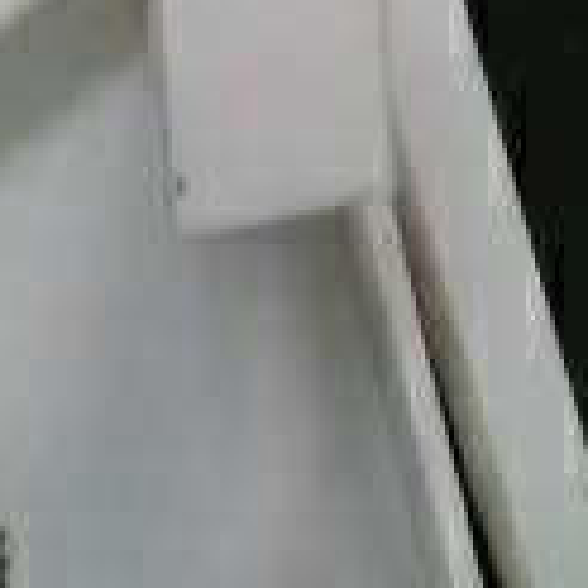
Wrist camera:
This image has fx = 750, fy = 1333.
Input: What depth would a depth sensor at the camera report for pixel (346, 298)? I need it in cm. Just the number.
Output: 19.9
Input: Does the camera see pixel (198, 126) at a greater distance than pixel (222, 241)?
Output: No
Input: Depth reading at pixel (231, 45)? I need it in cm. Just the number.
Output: 9.9
